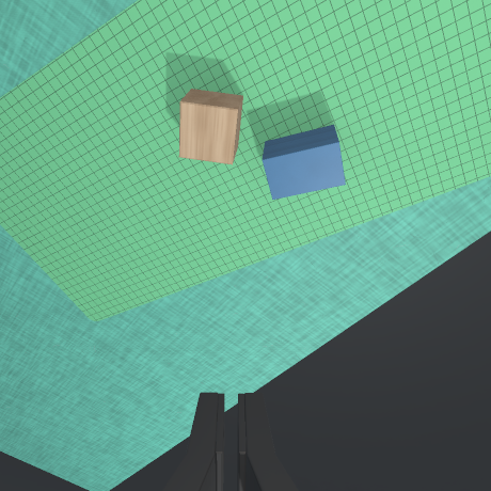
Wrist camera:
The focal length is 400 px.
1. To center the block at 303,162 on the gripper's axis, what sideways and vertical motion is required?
6.1cm to the right, then 5.9cm up
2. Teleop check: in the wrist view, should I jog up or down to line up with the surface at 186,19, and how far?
17.2cm up
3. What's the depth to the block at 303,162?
34.3cm
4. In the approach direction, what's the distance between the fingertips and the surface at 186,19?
26.7cm
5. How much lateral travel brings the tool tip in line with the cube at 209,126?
1.9cm to the left
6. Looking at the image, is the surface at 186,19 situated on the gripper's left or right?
left
